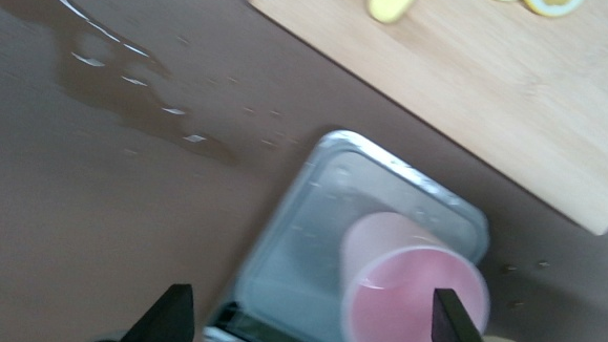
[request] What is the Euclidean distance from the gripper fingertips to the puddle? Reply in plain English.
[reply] The gap between the jaw tips and the puddle is about 235mm.
